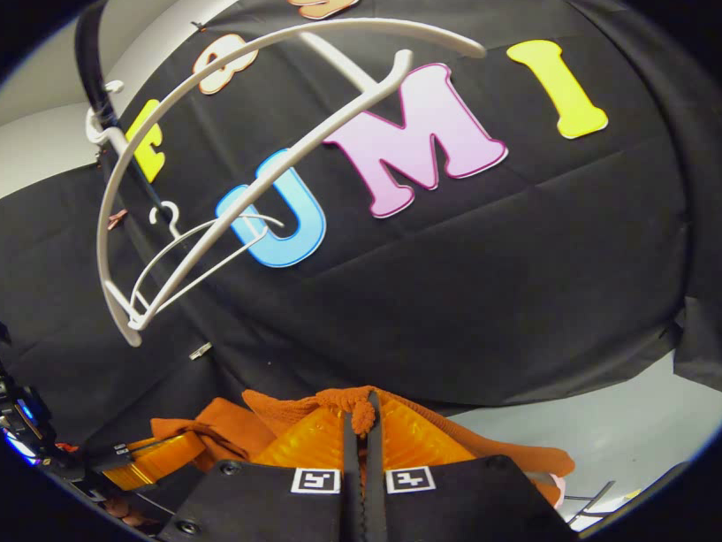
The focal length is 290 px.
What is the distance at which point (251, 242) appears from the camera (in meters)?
0.703

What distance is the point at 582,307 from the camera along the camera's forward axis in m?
0.592

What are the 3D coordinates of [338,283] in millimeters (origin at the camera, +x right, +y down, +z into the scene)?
(-61, 37, 744)

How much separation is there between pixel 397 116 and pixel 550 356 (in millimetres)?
853

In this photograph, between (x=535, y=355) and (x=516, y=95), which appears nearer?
(x=516, y=95)

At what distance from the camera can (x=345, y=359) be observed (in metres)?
0.862

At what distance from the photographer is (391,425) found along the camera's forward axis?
10.4 cm

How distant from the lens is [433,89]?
469 millimetres

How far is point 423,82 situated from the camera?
46.7 cm

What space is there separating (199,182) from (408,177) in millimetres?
642

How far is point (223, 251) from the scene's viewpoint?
2.671ft

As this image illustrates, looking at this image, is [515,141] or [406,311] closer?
[515,141]

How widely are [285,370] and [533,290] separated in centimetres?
90.3

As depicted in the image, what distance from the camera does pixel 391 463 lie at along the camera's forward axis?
0.256 feet

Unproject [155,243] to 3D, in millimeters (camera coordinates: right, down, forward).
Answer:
(-808, -116, 899)

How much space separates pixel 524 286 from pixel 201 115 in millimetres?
1069

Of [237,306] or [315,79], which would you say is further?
[237,306]

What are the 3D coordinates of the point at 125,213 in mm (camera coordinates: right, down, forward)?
(-987, -264, 858)

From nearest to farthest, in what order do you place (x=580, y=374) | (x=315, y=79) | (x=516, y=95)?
(x=516, y=95) < (x=315, y=79) < (x=580, y=374)

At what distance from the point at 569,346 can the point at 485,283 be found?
1.300 feet

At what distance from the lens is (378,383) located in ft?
2.968

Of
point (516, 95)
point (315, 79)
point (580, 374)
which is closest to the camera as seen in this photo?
point (516, 95)

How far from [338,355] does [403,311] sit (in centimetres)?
29.2
